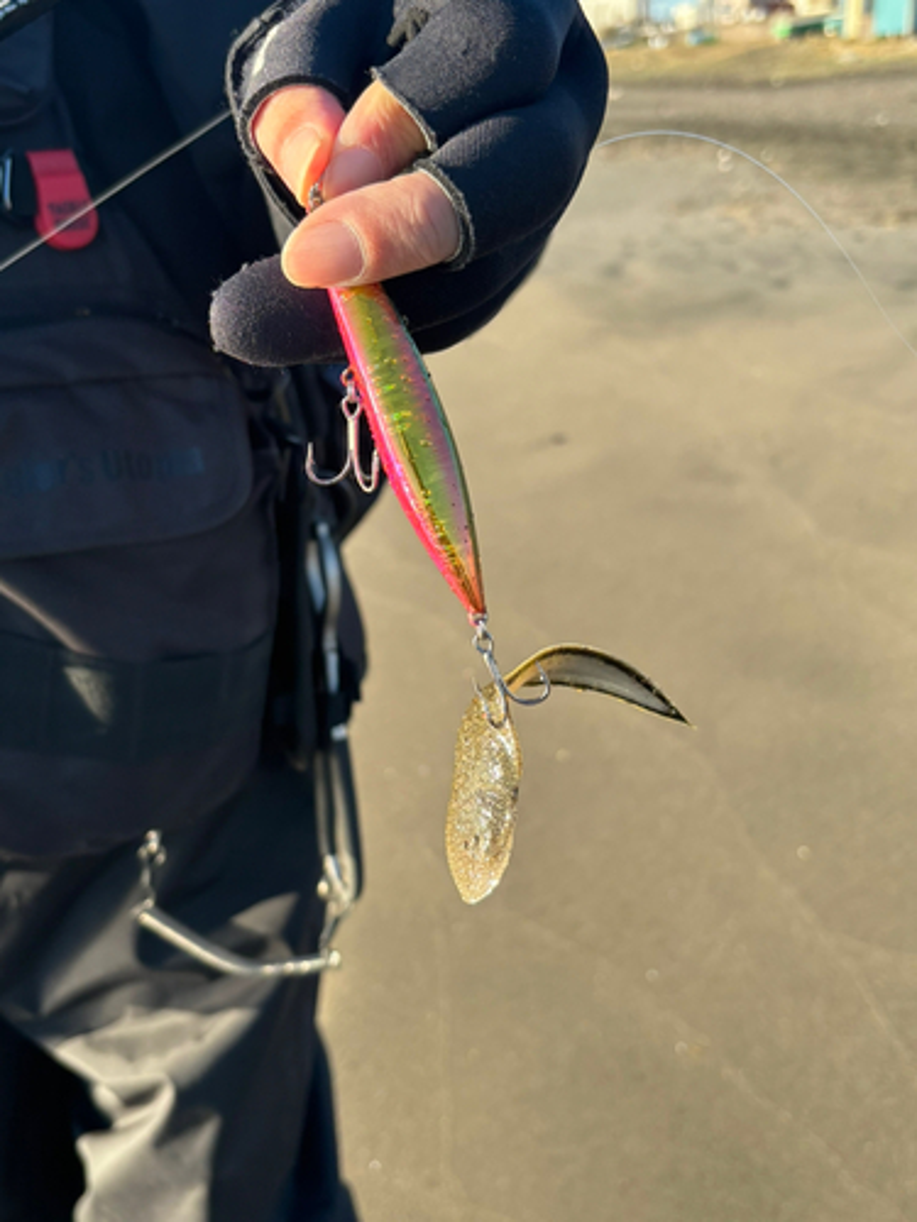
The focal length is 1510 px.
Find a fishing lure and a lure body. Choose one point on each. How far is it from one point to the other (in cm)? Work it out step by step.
Fishing lure: pixel (458, 558), depth ≈ 32.4 cm
Lure body: pixel (412, 436), depth ≈ 32.7 cm
Gap across the image ≈ 2.9 cm
Depth gap = 32.7 - 32.4 = 0.3 cm
Total distance = √(gap across the image² + depth gap²) = √(2.9² + 0.3²) = 2.9 cm
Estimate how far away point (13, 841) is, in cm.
45.7
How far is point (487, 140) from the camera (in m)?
0.357
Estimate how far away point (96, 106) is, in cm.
45.0
